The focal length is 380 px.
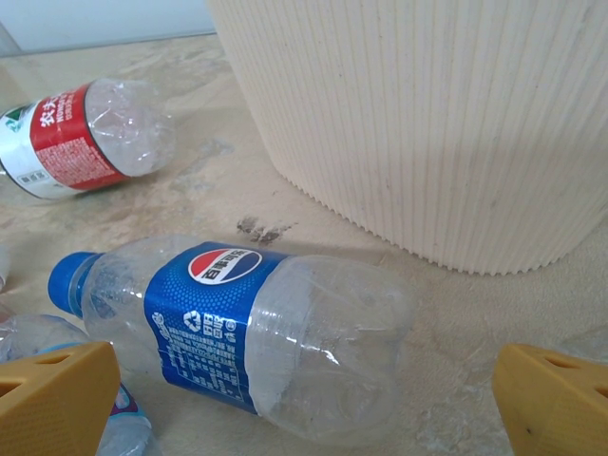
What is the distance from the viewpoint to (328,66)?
0.133 metres

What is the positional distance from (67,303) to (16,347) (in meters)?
0.029

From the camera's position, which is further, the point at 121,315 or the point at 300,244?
the point at 300,244

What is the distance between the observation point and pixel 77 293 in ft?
0.530

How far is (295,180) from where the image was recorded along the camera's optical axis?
0.225 meters

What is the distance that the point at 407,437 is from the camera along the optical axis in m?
0.137

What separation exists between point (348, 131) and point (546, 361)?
103 millimetres

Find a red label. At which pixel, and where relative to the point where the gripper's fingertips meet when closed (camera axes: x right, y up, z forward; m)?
(85, 138), offset (-0.123, 0.083, 0.116)

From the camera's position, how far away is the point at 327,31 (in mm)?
122

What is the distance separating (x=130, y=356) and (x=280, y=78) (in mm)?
129

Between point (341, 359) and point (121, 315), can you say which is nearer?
point (341, 359)

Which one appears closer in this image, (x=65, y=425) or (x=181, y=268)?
(x=65, y=425)

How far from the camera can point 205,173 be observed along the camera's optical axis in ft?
0.845

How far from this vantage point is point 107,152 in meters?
0.216

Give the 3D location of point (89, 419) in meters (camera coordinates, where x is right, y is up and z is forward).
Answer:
(-0.048, -0.044, 0.084)

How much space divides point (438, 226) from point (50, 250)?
233 mm

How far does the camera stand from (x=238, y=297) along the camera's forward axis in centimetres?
11.9

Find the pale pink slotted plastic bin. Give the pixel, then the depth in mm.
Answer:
(427, 123), 119 mm

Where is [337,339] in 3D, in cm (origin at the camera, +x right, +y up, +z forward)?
(1.1, -3.5, 11.6)
